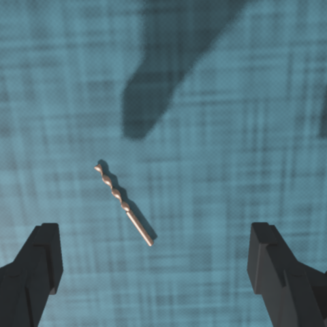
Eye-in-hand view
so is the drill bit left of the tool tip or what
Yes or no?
yes
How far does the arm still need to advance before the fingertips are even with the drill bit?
4.1 cm
